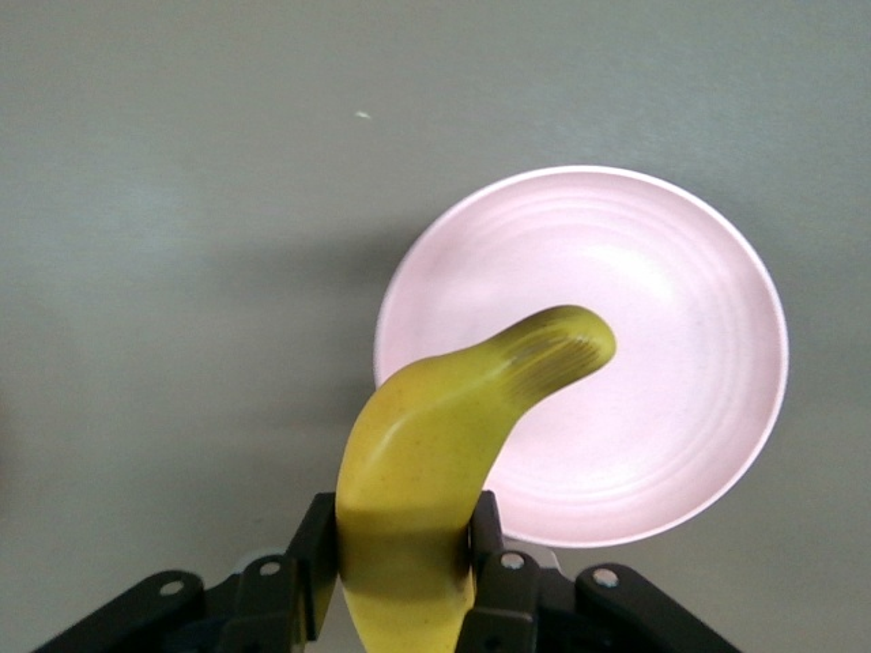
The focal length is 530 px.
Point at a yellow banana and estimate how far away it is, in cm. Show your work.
Location: (430, 431)
Opposite edges: (355, 626), (520, 321)
Apparent span = sqrt((520 - 355)^2 + (626 - 321)^2) = 347 px
Actual span ≈ 9.4 cm
Depth = focal length * actual span / apparent span = 530 * 9.4 / 347 = 14.4 cm
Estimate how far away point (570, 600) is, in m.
0.110
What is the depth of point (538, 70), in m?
0.252
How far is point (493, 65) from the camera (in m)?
0.255
